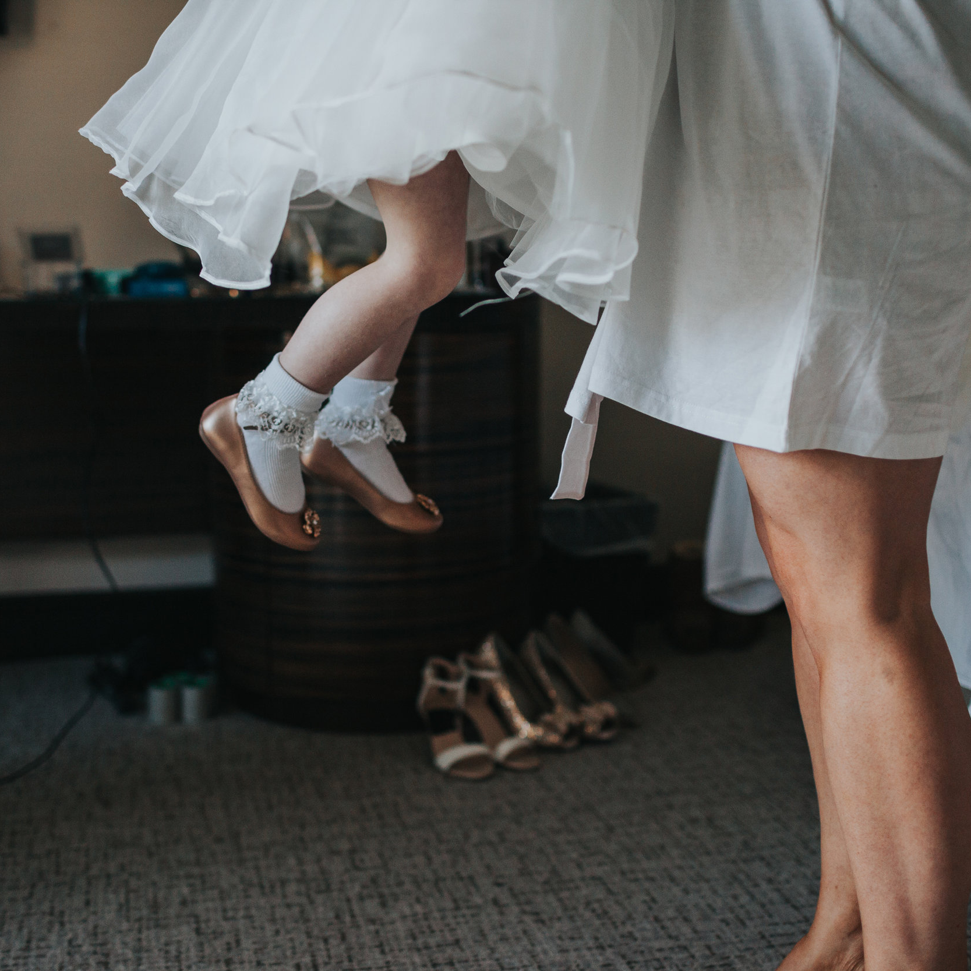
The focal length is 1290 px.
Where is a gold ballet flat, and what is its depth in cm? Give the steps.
Pixel: (247, 484)
Opposite edges: (204, 409), (305, 552)
Size in pixels = sqrt((305 - 204)^2 + (552 - 409)^2) = 175 px
Real size ≈ 17.7 cm
Distance from the camera = focal length * real size / size in pixels = 1290 * 17.7 / 175 = 130.5 cm
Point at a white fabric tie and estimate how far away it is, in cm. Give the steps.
Pixel: (580, 431)
Opposite edges: (570, 498), (595, 328)
Size in pixels = sqrt((595 - 570)^2 + (498 - 328)^2) = 172 px
Real size ≈ 16.9 cm
Distance from the camera = focal length * real size / size in pixels = 1290 * 16.9 / 172 = 126.7 cm
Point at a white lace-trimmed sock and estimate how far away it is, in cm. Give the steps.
Pixel: (277, 433)
Opposite edges: (274, 356), (283, 511)
Size in pixels = sqrt((283 - 274)^2 + (511 - 356)^2) = 155 px
Real size ≈ 15.0 cm
Distance from the camera = focal length * real size / size in pixels = 1290 * 15.0 / 155 = 124.8 cm
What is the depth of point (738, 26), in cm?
109.6
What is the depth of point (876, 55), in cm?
108.0
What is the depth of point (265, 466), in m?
1.27
